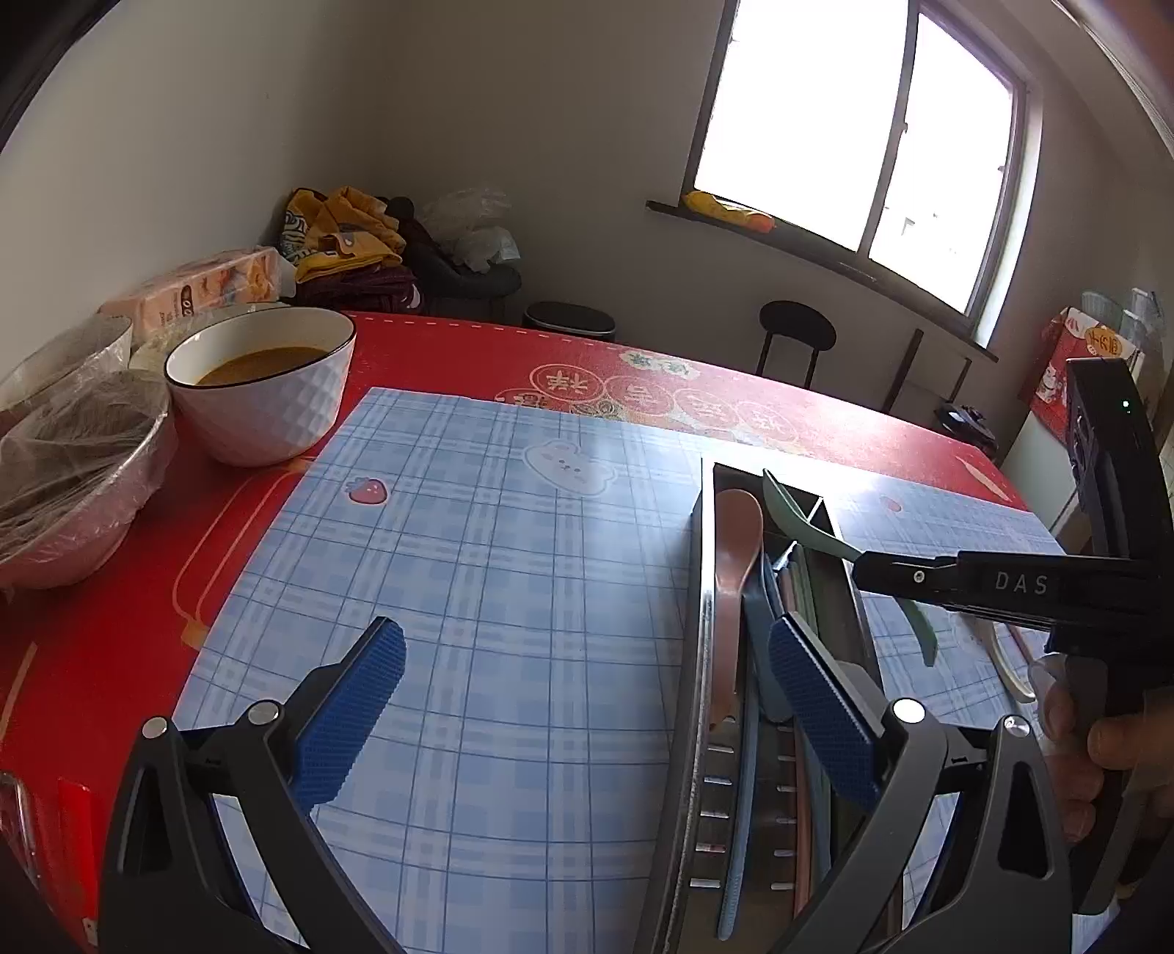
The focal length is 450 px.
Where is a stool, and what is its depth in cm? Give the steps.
Position in the image: (548, 316)
Opposite edges: (524, 311), (615, 326)
Size in pixels = √((615 − 524)² + (326 − 311)²) = 92 px
Physical size ≈ 22.7 cm
Depth = focal length × physical size ÷ size in pixels = 450 × 22.7 ÷ 92 = 111.0 cm
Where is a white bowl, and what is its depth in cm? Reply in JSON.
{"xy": [263, 422], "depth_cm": 21.7}
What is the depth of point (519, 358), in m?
0.454
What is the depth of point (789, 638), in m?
0.095
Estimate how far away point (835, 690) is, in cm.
7.3
